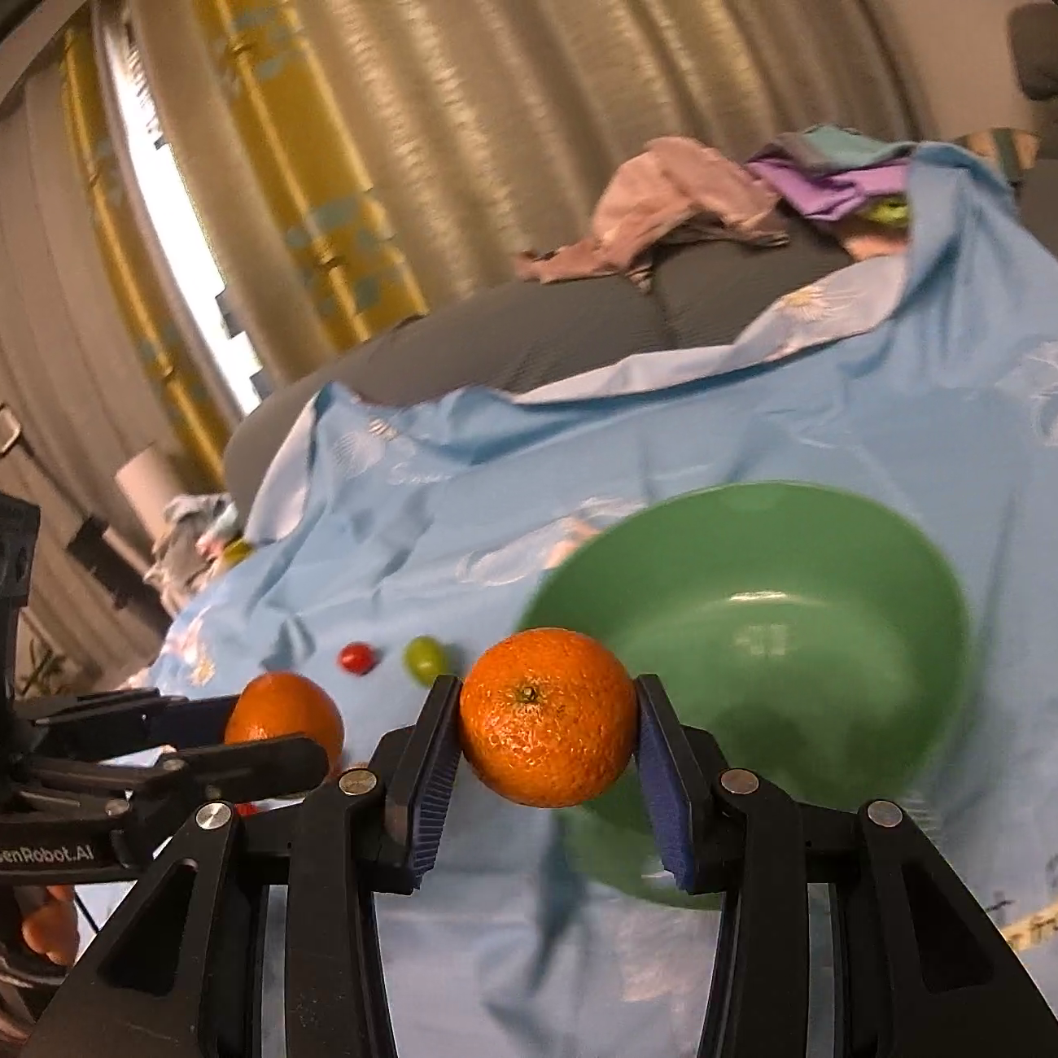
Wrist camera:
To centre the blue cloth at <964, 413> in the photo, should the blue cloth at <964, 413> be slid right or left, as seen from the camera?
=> left
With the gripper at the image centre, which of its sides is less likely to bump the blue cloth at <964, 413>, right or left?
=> left
